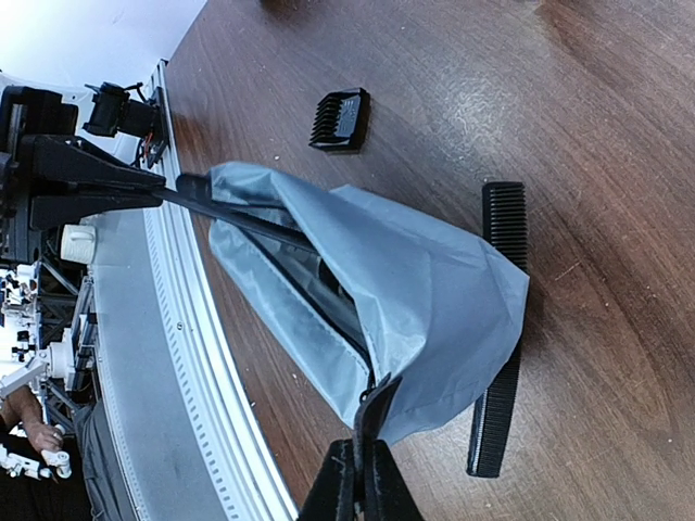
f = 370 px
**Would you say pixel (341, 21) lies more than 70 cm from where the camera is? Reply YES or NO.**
NO.

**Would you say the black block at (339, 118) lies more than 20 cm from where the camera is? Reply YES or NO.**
YES.

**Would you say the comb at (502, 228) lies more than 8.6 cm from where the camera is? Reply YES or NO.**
YES.

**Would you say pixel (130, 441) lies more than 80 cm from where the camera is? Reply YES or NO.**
NO.

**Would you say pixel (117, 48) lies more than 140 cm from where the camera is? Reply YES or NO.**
NO.

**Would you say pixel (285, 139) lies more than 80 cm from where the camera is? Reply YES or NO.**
NO.

